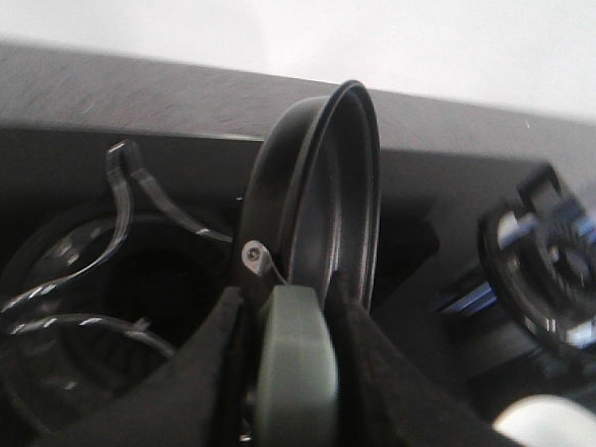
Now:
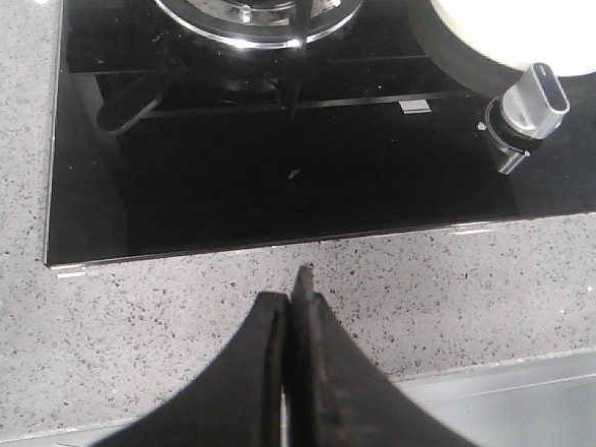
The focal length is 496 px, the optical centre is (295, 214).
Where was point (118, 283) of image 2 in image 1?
out of view
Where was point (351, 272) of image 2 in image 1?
out of view
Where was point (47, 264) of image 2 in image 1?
out of view
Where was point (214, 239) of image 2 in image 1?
out of view
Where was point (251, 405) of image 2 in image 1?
on the gripper
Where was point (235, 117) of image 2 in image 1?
out of view
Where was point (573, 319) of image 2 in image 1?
out of view
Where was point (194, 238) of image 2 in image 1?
out of view
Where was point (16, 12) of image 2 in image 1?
out of view
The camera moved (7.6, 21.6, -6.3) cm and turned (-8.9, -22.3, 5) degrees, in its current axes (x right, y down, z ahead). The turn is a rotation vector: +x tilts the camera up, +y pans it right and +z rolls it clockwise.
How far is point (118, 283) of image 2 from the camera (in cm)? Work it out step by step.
Match in image 1: out of view, so can't triangulate
Estimated depth ~ 27.9 cm
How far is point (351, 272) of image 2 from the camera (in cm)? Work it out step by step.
Match in image 1: out of view, so can't triangulate
Estimated depth ~ 29.6 cm
